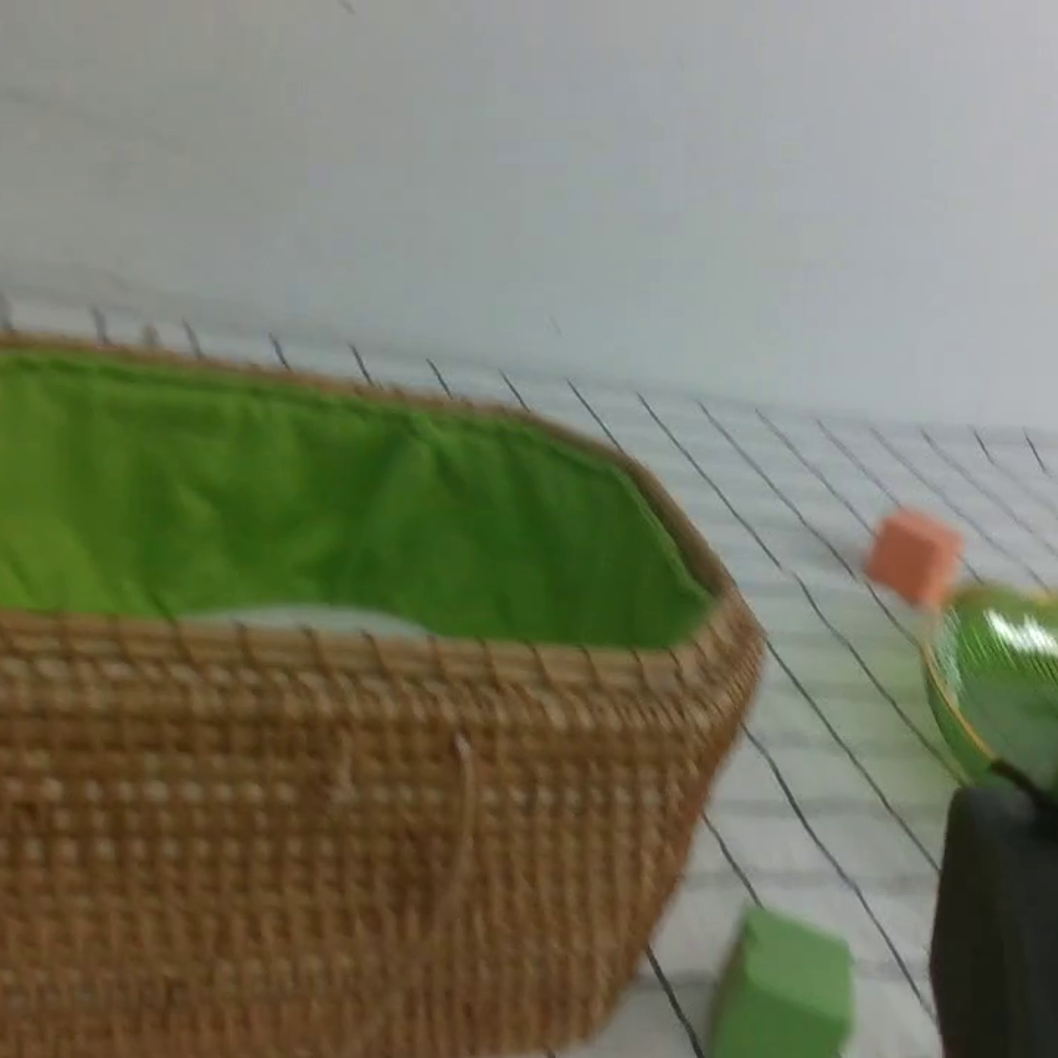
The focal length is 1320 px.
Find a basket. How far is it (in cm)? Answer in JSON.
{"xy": [103, 832], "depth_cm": 30.0}
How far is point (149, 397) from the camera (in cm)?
41.5
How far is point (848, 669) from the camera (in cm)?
63.9
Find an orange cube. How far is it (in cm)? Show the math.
Location: (913, 563)
Edge pixels: (875, 537), (953, 576)
Size in the image = sqrt((953 - 875)**2 + (576 - 537)**2) = 87 px
True size ~ 4.6 cm
Depth = focal length * true size / size in the image = 1320 * 4.6 / 87 = 69.8 cm
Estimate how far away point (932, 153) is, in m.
0.907
